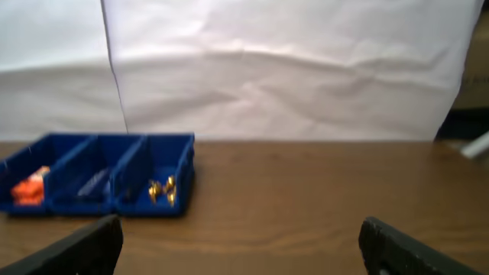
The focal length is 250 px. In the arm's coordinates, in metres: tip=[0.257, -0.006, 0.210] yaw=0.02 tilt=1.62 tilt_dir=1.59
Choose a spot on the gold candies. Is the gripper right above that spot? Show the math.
Gold candies: pixel (161, 190)
Going straight down, the gripper lands: below the image
Offset right in the image ≈ -0.154 m
Offset up in the image ≈ 0.294 m
Image right, in the arm's axes = (cos(yaw), sin(yaw)) = (cos(0.02), sin(0.02)) = (1.000, 0.020)
Image up, in the arm's axes = (-sin(yaw), cos(yaw)) = (-0.020, 1.000)
Move = offset right × image right + offset up × image up = -0.154 × (1.000, 0.020) + 0.294 × (-0.020, 1.000) = (-0.160, 0.291) m
New position = tip + move = (0.257, -0.006) + (-0.160, 0.291) = (0.097, 0.285) m
Distance to move = √((-0.160)² + 0.291²) = 0.332 m
Lined up (within 0.02 m)? 0.332 ≥ 0.02, so no
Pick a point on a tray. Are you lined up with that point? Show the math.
Tray: pixel (186, 165)
Going straight down, the gripper lands: below the image
Offset right in the image ≈ -0.101 m
Offset up in the image ≈ 0.285 m
Image right, in the arm's axes = (cos(yaw), sin(yaw)) = (cos(0.02), sin(0.02)) = (1.000, 0.020)
Image up, in the arm's axes = (-sin(yaw), cos(yaw)) = (-0.020, 1.000)
Move = offset right × image right + offset up × image up = -0.101 × (1.000, 0.020) + 0.285 × (-0.020, 1.000) = (-0.107, 0.283) m
New position = tip + move = (0.257, -0.006) + (-0.107, 0.283) = (0.150, 0.277) m
Distance to move = √((-0.107)² + 0.283²) = 0.303 m
Lined up (within 0.02 m)? 0.303 ≥ 0.02, so no
